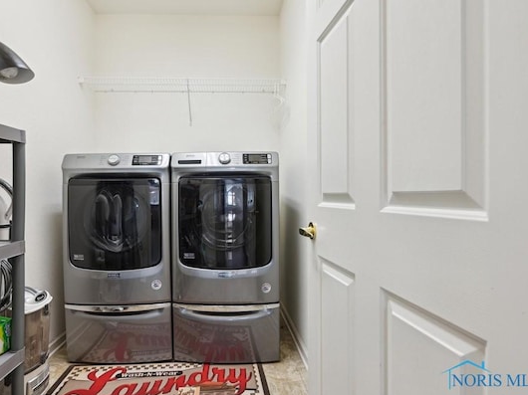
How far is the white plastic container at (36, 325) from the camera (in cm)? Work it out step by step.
Endpoints: (31, 287), (28, 373)
Real size ≈ 34.8 cm
Size in the image = √((31 - 28)² + (373 - 287)²) = 86 px
Focal length ≈ 310 px
Distance = focal length × real size / size in the image = 310 × 34.8 / 86 = 125.4 cm
